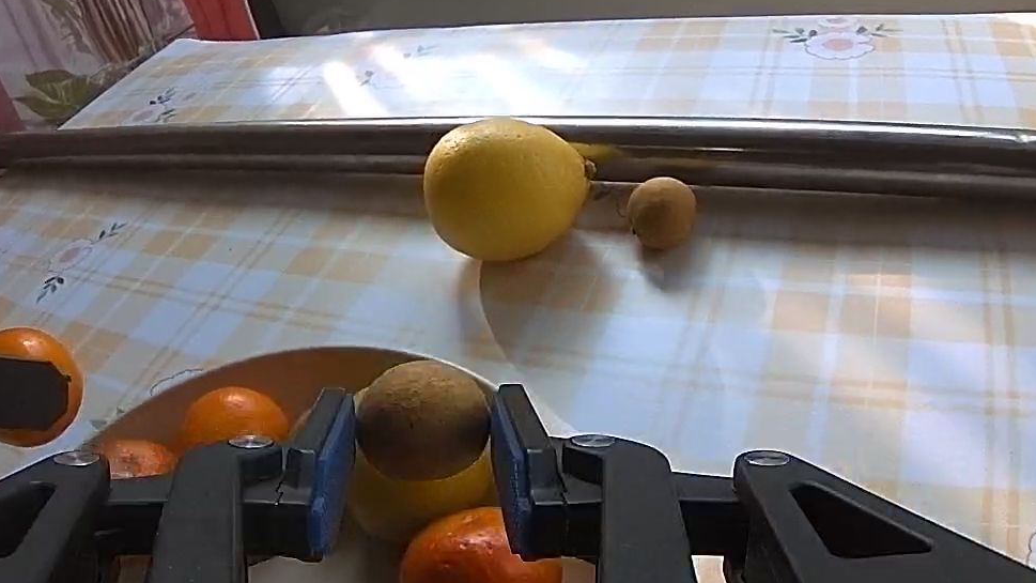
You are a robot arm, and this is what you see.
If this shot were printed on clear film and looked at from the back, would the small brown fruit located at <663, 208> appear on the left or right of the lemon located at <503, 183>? left
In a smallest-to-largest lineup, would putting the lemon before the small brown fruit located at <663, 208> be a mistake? yes
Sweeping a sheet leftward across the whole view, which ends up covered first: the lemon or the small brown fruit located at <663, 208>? the small brown fruit
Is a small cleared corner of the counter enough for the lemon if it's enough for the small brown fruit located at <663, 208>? no
